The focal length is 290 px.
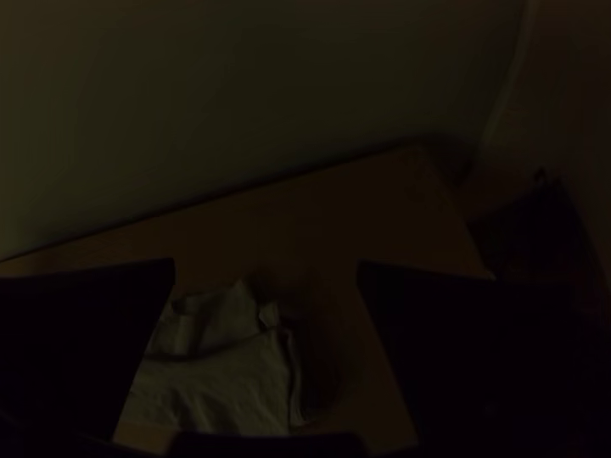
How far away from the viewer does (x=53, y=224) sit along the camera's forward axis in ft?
1.474

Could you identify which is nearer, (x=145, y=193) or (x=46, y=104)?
(x=46, y=104)

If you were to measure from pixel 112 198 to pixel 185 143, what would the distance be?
0.630 ft

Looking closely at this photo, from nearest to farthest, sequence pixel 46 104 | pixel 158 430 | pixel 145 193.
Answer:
pixel 46 104, pixel 158 430, pixel 145 193

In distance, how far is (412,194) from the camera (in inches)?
17.65

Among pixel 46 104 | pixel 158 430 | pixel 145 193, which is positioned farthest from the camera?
pixel 145 193

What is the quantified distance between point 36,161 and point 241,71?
1.198 ft

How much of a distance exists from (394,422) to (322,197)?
14.14 inches

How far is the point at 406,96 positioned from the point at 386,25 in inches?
5.79

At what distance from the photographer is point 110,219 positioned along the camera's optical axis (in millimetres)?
496

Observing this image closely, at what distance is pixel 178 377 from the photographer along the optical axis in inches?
13.93

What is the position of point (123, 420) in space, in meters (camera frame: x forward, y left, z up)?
(0.326, 0.272, -0.325)

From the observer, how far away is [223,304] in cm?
40.0

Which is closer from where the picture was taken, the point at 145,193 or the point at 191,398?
the point at 191,398

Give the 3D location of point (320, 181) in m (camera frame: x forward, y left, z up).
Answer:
(0.476, -0.025, 0.077)

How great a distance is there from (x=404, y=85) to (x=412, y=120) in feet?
0.319

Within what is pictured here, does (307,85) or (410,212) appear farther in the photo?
(410,212)

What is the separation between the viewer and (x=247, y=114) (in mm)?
385

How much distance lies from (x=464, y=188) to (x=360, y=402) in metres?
0.745

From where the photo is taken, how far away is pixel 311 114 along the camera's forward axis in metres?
0.422

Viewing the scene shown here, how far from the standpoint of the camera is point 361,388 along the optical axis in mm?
340

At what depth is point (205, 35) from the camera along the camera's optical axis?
0.261 metres

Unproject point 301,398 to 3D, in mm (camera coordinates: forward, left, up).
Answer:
(316, -2, -209)
